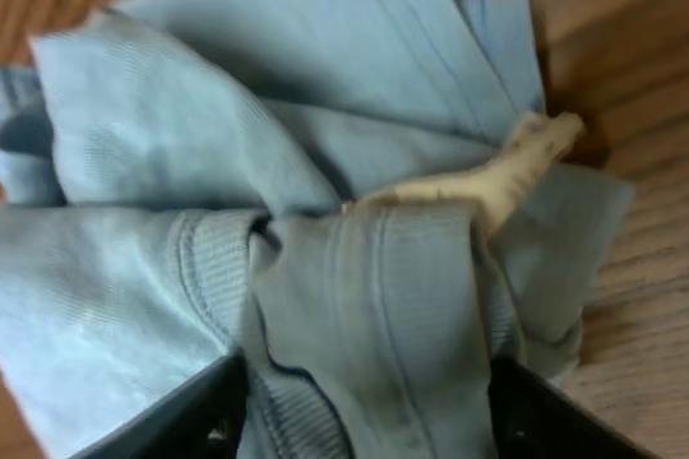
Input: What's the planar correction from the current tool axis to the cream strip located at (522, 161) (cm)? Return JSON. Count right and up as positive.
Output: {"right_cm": 3.5, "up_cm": 4.6}
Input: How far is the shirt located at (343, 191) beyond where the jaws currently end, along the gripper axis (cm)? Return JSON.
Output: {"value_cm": 3.0}
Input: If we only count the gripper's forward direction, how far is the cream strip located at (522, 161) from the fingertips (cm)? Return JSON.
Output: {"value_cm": 1.8}
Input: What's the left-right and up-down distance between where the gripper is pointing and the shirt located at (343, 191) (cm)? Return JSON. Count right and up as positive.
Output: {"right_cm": -0.6, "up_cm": 3.5}
